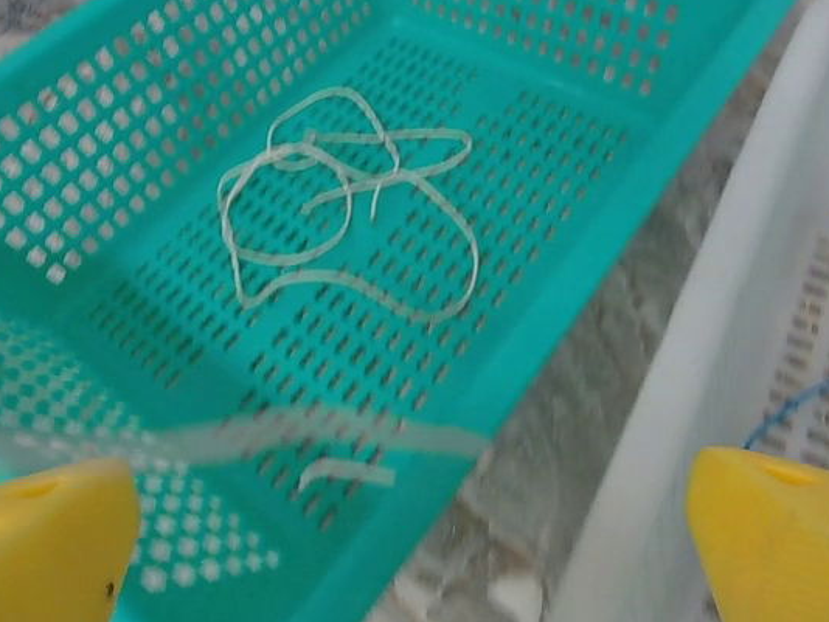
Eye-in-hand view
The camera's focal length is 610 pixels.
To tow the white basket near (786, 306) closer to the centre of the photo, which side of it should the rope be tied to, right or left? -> left
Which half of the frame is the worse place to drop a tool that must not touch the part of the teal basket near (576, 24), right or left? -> right
